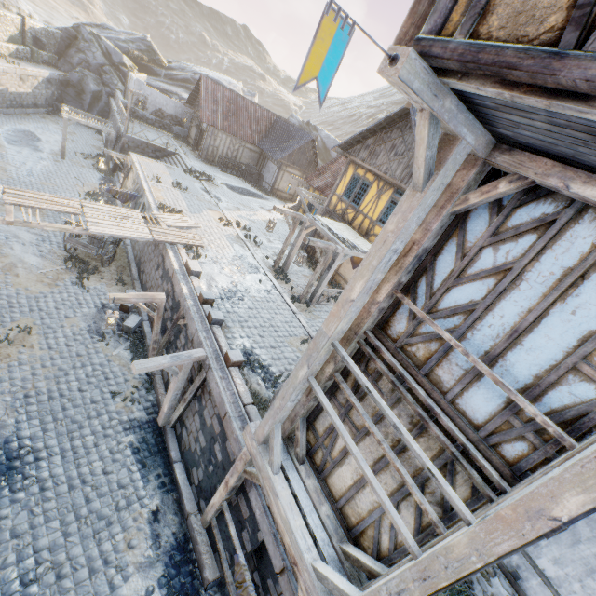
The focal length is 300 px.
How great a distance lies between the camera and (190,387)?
28.8 ft

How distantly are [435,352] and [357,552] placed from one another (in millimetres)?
3391

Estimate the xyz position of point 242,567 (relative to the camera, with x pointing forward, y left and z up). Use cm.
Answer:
(588, 109, -532)

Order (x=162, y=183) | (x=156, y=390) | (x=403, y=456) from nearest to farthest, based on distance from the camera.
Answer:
(x=403, y=456), (x=156, y=390), (x=162, y=183)

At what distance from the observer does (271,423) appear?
5336 millimetres

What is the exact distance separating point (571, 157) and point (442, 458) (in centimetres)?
365

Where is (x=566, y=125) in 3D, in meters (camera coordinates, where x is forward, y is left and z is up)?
(2.16, -1.95, 1.25)

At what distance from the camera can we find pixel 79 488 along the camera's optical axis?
7344 millimetres

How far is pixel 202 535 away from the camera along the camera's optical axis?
7.12m

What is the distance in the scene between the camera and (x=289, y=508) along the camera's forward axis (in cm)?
495

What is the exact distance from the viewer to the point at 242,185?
2559 cm

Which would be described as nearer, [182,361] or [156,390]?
[182,361]

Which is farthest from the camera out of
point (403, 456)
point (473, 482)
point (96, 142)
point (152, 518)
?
point (96, 142)

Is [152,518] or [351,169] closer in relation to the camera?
[152,518]

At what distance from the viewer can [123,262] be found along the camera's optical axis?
1538cm

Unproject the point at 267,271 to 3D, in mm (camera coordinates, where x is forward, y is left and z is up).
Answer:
(14148, 1437, 1260)

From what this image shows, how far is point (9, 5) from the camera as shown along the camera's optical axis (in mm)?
30375

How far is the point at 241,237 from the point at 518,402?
48.0 ft

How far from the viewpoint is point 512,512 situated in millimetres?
2551

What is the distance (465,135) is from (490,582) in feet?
26.1

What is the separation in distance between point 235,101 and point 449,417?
31049 mm

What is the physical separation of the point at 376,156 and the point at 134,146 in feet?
63.6

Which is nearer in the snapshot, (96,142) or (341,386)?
(341,386)
